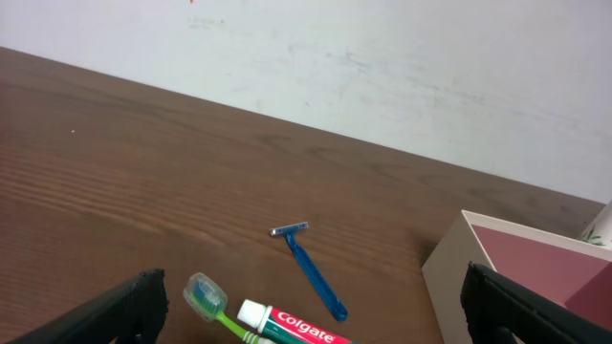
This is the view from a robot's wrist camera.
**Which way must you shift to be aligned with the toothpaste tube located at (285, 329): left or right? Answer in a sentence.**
That's left.

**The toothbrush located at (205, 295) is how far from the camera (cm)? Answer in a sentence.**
I'd estimate 24.5 cm.

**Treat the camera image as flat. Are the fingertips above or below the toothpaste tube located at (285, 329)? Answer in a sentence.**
In the camera image, the fingertips are above the toothpaste tube located at (285, 329).

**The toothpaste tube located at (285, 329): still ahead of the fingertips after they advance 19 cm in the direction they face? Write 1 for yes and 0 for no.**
0

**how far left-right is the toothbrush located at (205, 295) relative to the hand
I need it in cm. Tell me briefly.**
Something like 8.1 cm to the left.

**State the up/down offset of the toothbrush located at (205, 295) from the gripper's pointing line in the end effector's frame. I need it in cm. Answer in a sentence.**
I'd say 12.4 cm down.

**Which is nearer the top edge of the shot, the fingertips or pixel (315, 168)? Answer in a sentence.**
Pixel (315, 168) is closer to the top edge than the fingertips.

